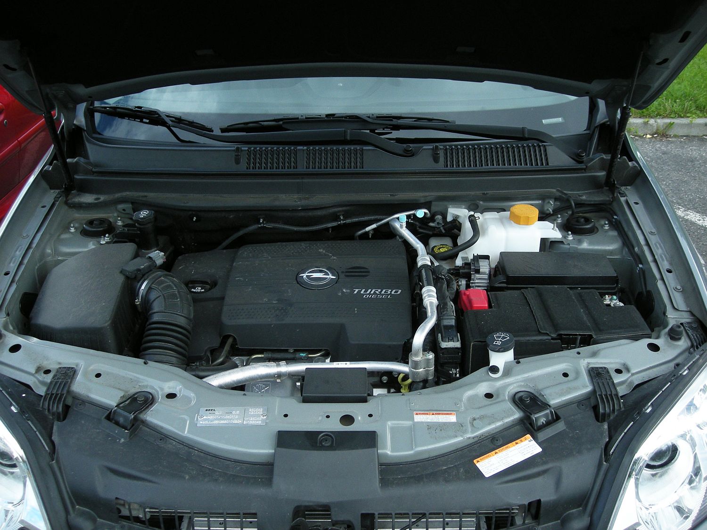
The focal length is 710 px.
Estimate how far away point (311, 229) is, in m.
1.679
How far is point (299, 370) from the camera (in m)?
1.236
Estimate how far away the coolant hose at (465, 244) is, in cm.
159.4
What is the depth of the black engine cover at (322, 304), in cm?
145.8
